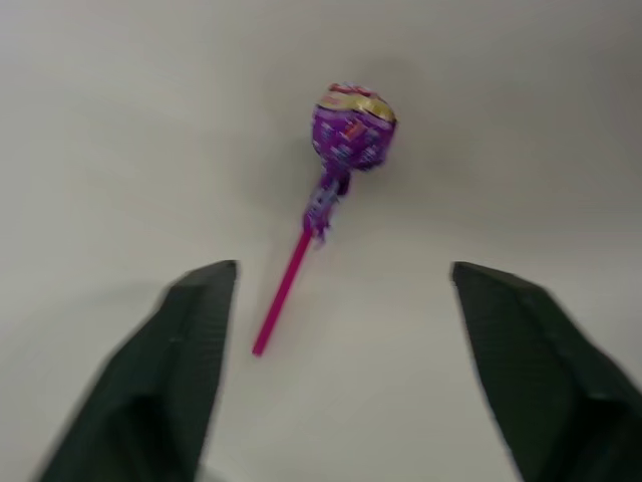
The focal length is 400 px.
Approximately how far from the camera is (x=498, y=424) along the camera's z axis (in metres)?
0.077

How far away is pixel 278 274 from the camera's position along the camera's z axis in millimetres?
138

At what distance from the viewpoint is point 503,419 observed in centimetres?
7.6

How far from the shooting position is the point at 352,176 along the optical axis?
0.139m

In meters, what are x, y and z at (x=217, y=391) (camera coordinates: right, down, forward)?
(-0.022, 0.031, 0.083)

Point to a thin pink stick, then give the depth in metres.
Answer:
(283, 289), 0.138 metres

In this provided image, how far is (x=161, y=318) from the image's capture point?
71 mm

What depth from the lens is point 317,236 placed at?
138 mm

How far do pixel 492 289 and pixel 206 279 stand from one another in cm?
6.1

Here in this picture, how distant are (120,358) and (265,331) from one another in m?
0.073

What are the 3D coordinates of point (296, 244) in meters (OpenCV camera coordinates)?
(-0.008, 0.001, 0.138)

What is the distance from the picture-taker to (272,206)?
0.138 meters

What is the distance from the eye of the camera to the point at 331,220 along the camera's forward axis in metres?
0.138
